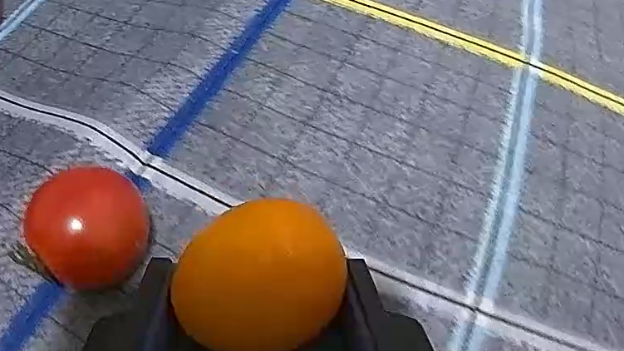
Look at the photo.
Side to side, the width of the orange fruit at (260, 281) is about 37 millimetres.
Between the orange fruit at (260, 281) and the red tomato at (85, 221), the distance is 43 millimetres.
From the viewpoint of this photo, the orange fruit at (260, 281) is 96 millimetres away.
